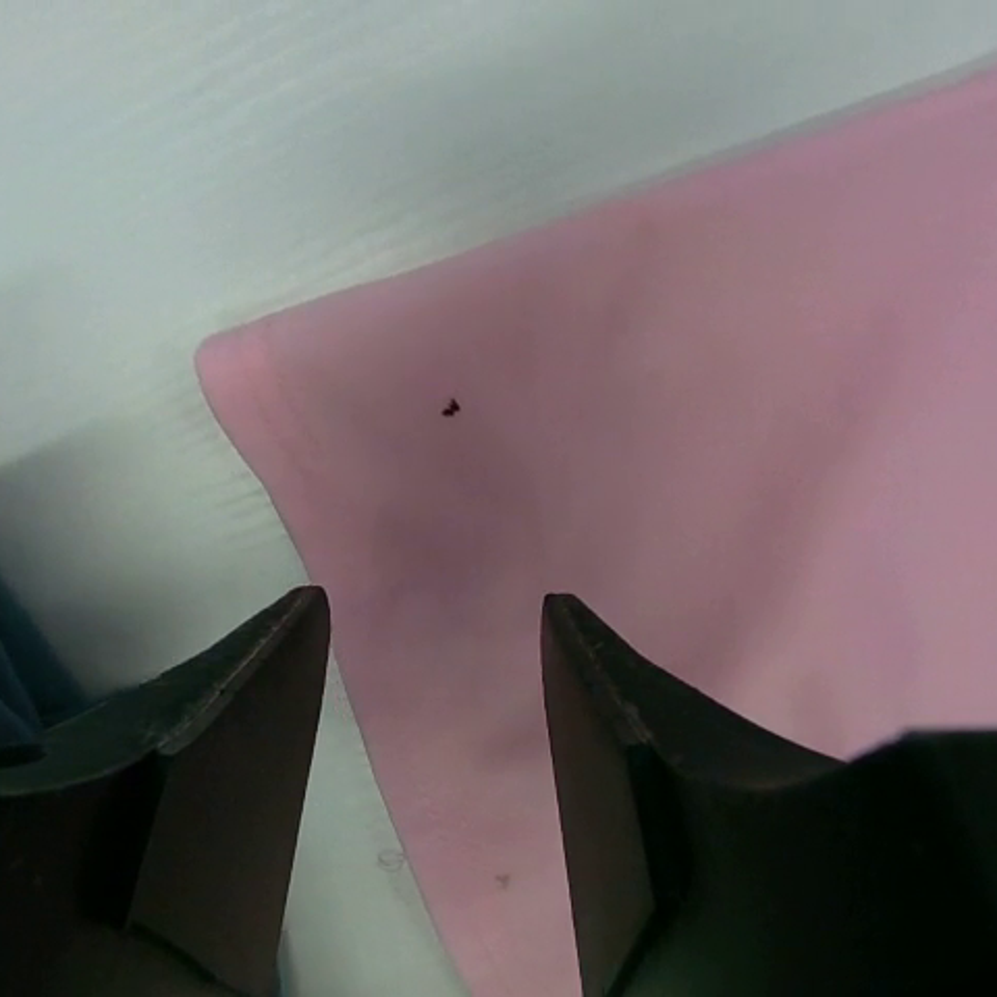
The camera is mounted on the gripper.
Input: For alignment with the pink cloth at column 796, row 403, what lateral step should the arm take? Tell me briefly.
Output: About 7.4 cm right.
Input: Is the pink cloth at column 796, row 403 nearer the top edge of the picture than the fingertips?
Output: Yes.
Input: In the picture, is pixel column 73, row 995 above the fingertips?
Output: No.
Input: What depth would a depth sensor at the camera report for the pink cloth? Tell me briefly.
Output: 16.7 cm.
